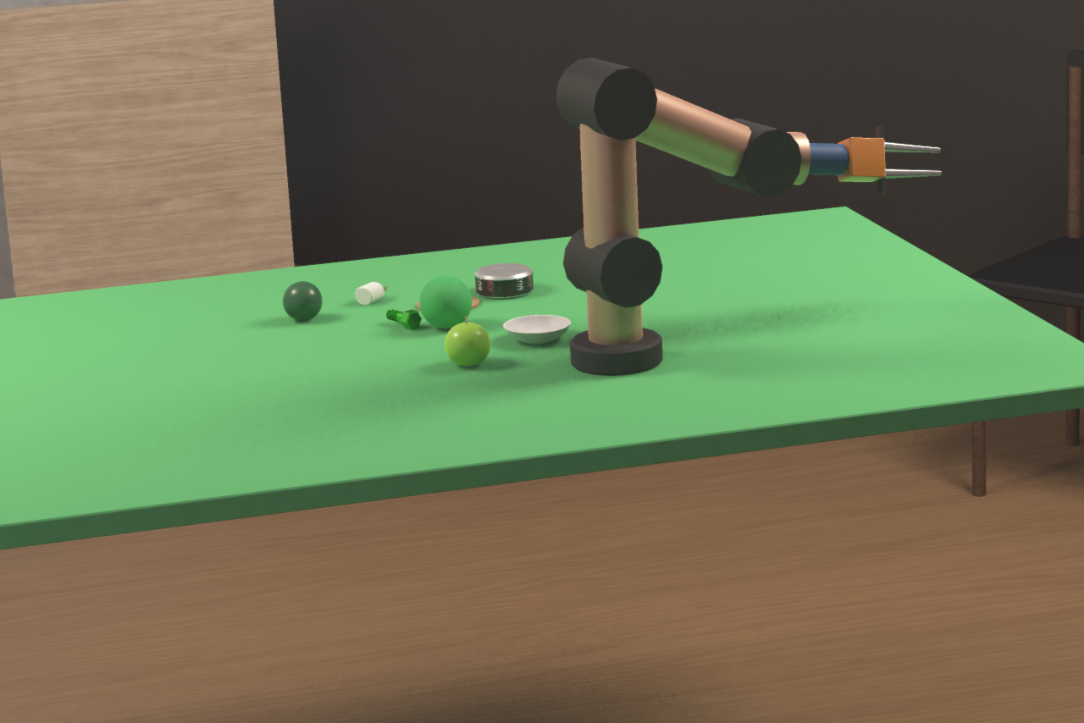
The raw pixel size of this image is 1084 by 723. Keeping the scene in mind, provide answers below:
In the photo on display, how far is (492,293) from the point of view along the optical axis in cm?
377.9

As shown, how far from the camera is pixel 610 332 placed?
11.139 feet

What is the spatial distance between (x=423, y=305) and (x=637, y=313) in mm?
361

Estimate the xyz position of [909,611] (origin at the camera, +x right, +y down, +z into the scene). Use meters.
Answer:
(0.667, 0.455, 4.745)

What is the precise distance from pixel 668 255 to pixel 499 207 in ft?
9.654

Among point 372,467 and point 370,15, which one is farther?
point 370,15

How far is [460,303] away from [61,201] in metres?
3.161

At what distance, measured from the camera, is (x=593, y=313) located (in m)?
3.403

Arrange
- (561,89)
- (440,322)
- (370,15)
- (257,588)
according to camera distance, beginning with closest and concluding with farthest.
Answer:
(561,89), (440,322), (257,588), (370,15)

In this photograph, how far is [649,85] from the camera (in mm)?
3312

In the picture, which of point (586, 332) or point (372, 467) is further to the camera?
point (586, 332)

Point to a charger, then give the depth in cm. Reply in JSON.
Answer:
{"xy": [370, 293], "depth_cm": 378.0}

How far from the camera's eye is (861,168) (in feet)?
11.681

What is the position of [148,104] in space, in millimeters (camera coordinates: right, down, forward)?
(-987, -645, 6551)

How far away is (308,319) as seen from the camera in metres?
3.715

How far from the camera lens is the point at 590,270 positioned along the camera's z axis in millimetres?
3365

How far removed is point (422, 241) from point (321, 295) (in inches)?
134.38

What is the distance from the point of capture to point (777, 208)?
6.301 metres
